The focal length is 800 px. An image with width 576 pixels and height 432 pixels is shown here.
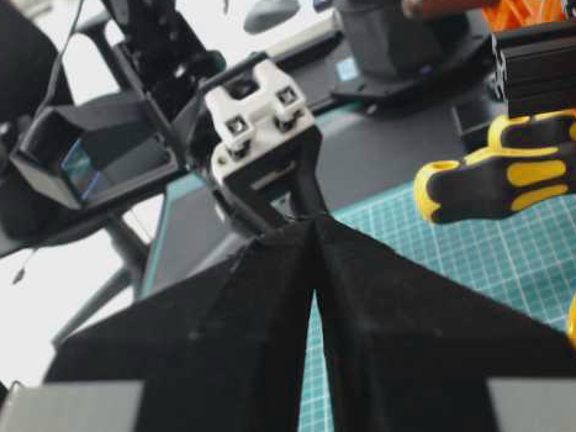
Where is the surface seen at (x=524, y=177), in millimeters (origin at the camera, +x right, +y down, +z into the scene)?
(101, -16, 338)

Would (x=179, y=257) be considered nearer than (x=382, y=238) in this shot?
No

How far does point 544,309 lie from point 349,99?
365mm

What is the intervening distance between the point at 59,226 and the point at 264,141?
587 millimetres

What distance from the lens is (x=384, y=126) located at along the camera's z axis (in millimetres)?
771

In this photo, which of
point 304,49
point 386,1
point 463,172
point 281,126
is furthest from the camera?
point 304,49

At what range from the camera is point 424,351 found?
7.4 cm

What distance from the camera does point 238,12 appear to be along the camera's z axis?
49.21 inches

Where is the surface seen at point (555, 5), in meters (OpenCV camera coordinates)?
(0.087, -0.068, 0.258)

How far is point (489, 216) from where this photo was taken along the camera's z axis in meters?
0.345

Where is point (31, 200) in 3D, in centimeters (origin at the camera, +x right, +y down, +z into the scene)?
(-29.0, -1.7, 91.1)

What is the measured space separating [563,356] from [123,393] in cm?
4.0

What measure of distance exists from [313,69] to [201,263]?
1.011 feet

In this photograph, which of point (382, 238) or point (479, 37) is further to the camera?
point (479, 37)

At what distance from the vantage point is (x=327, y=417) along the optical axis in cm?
53.5

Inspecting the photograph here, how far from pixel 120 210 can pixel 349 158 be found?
0.300 meters

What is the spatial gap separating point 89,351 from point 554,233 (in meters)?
0.525

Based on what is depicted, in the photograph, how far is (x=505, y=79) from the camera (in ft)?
0.741

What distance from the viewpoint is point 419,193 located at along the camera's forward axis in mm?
348

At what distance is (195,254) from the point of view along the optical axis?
0.759m

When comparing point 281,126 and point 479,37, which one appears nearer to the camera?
point 281,126

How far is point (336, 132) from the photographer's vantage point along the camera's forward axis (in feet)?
2.636

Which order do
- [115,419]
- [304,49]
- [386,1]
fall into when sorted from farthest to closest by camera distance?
[304,49] → [386,1] → [115,419]
